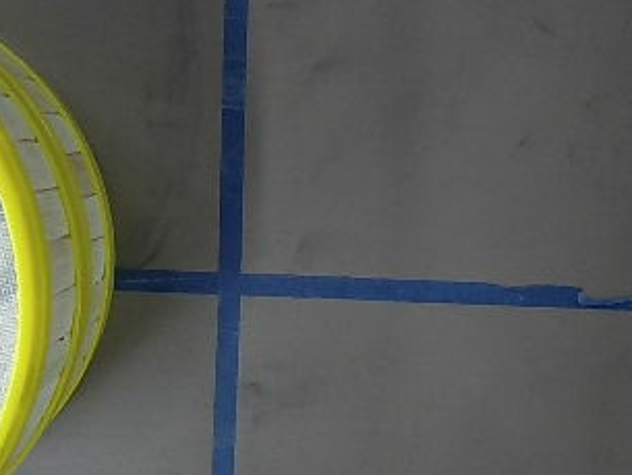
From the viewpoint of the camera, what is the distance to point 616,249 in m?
0.422

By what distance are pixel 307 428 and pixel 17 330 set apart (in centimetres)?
16.7

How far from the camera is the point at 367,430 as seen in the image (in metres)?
0.431

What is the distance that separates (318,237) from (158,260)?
71mm

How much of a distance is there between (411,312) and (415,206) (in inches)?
1.84

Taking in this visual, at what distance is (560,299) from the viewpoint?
425 millimetres

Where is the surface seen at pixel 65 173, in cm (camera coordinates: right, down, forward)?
(-9.3, -2.4, 35.4)

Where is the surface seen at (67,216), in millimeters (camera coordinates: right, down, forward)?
(-89, -7, 342)

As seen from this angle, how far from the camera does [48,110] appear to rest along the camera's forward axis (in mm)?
381

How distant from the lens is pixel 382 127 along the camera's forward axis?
0.416 metres

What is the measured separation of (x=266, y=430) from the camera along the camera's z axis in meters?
0.430

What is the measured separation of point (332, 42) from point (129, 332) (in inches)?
6.10

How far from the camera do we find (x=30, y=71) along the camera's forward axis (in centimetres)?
40.0

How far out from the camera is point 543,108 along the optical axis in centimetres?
41.5

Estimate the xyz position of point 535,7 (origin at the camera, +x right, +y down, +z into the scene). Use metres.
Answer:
(0.092, -0.096, 0.410)

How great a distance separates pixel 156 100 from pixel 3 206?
12.8cm

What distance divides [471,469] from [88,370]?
7.05 inches

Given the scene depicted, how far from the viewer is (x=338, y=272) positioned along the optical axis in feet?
1.386
